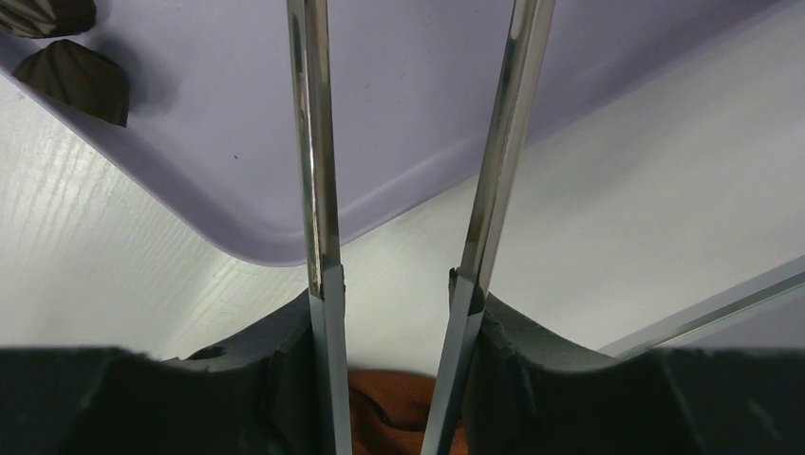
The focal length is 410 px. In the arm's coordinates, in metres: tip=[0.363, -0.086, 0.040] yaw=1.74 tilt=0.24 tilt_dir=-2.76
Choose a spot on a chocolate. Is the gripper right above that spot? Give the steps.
Chocolate: pixel (68, 71)
Going straight down, the gripper lands at: (400, 223)
Error right in the image ≈ -0.098 m
Error up in the image ≈ 0.067 m
Image right, in the arm's axes = (cos(yaw), sin(yaw)) = (cos(1.74), sin(1.74)) = (-0.168, 0.986)
Image up, in the arm's axes = (-sin(yaw), cos(yaw)) = (-0.986, -0.168)
Move = error right * image right + error up * image up = -0.098 * (-0.168, 0.986) + 0.067 * (-0.986, -0.168) = (-0.050, -0.108) m
Goal = tip + move = (0.363, -0.086) + (-0.050, -0.108) = (0.313, -0.194) m
Distance to move = sqrt((-0.050)^2 + (-0.108)^2) = 0.119 m
Lined up (within 0.02 m)? 0.119 >= 0.02, so no
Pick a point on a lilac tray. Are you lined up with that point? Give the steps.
Lilac tray: pixel (205, 146)
Going straight down, the gripper lands at: (400, 223)
Error right in the image ≈ -0.075 m
Error up in the image ≈ 0.034 m
Image right, in the arm's axes = (cos(yaw), sin(yaw)) = (cos(1.74), sin(1.74)) = (-0.168, 0.986)
Image up, in the arm's axes = (-sin(yaw), cos(yaw)) = (-0.986, -0.168)
Move = error right * image right + error up * image up = -0.075 * (-0.168, 0.986) + 0.034 * (-0.986, -0.168) = (-0.021, -0.080) m
Goal = tip + move = (0.363, -0.086) + (-0.021, -0.080) = (0.342, -0.166) m
Distance to move = sqrt((-0.021)^2 + (-0.080)^2) = 0.083 m
Lined up (within 0.02 m)? 0.083 >= 0.02, so no
